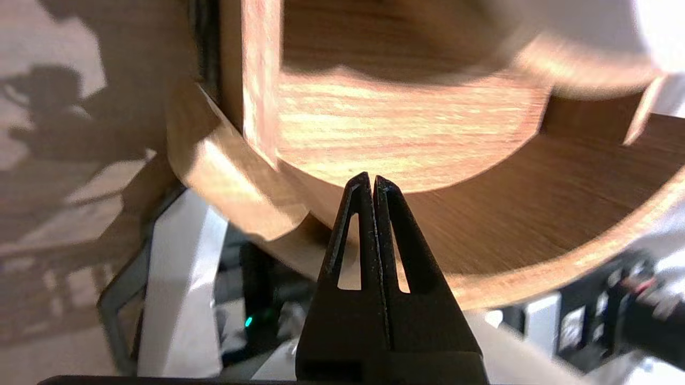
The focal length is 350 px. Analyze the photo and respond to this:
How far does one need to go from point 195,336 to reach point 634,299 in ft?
2.027

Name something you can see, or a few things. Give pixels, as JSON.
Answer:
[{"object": "pale drawer floor", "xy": [396, 133]}]

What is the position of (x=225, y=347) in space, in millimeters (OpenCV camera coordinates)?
(-203, 266, 603)

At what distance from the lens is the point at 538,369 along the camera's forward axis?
0.282 metres

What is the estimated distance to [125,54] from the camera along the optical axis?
1.982ft

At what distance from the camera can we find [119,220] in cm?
69.5

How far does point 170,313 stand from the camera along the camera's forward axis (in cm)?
50.2

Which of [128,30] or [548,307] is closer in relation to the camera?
[548,307]

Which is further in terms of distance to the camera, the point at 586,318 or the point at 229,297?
the point at 229,297

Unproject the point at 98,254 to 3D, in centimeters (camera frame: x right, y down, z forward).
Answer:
(-49.4, 12.3, 70.3)

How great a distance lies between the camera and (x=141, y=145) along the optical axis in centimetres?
66.2

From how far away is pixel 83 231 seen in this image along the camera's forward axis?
676 millimetres

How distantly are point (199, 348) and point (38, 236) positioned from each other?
0.397m

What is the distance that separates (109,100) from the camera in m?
0.617

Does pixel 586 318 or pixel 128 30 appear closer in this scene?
pixel 586 318

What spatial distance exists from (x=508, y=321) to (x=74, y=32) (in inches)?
30.11

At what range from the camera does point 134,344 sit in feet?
1.749

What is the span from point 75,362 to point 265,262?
1.808 feet
